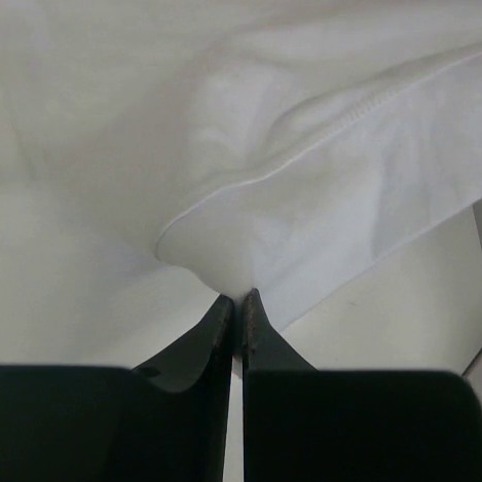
<question>If a hook dragged the white clothing at (359, 154) horizontally until it reached the nearer side edge of the picture, would it move left or right?
(A) left (B) right</question>
<answer>(B)</answer>
<question>Is the right half of the image free of the white clothing at (359, 154)?
(A) yes (B) no</question>
<answer>(B)</answer>
